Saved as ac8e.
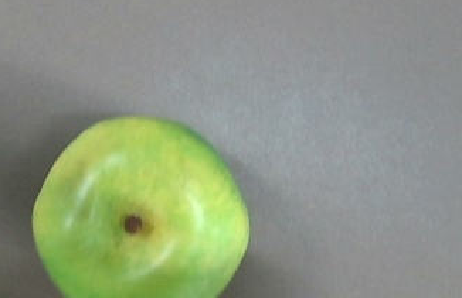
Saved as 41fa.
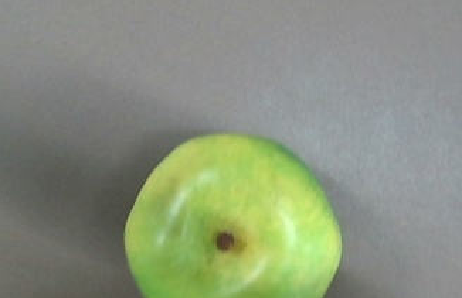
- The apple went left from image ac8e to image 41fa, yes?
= no
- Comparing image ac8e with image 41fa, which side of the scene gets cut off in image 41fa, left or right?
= right
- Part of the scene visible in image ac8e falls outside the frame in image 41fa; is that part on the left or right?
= right
